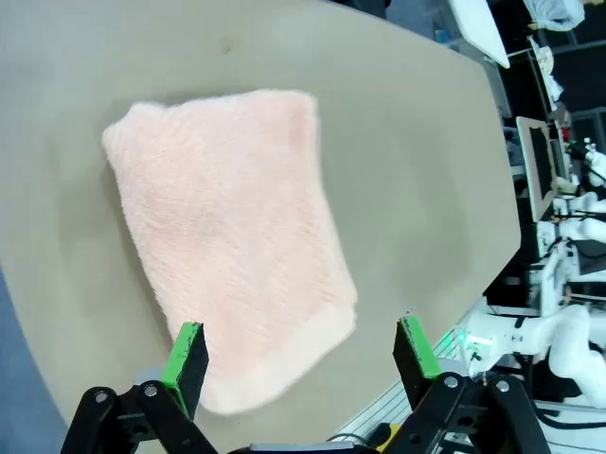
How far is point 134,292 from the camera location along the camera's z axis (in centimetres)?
26.7

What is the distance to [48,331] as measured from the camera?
21.5 cm

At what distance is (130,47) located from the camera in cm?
25.8

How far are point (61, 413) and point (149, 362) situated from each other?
0.099 meters

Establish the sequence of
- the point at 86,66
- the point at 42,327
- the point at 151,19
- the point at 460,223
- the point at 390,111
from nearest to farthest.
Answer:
the point at 42,327, the point at 86,66, the point at 151,19, the point at 390,111, the point at 460,223

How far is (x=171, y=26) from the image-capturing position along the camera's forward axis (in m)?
0.283

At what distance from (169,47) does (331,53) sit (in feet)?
0.767

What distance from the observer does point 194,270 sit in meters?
0.242

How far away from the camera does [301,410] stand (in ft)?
1.226

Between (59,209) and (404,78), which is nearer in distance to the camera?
(59,209)

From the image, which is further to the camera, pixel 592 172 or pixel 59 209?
pixel 592 172

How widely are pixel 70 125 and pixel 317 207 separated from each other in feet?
0.779

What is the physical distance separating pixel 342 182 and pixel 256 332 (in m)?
0.233

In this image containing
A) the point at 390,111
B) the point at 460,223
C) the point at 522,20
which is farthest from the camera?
the point at 522,20

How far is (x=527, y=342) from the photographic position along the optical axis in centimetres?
79.6

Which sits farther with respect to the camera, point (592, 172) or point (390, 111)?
point (592, 172)

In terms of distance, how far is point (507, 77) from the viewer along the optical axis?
3708 millimetres

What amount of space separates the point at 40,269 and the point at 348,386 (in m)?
0.385

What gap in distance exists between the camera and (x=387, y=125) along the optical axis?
50.2cm

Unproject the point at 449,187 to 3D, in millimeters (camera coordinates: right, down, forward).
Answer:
(289, -89, 629)

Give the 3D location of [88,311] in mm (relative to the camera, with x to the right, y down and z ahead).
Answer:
(-176, 65, 240)

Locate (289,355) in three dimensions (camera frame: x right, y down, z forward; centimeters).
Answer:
(-1.1, 10.9, 29.2)

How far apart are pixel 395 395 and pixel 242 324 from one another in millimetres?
629
